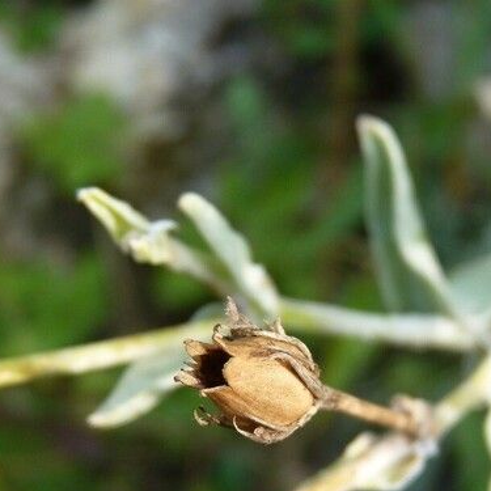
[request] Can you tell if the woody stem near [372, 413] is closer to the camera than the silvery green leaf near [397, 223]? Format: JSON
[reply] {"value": true}
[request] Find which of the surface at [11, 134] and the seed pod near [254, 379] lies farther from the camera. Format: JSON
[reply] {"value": "surface at [11, 134]"}
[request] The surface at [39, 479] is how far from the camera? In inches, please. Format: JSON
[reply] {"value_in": 9.7}
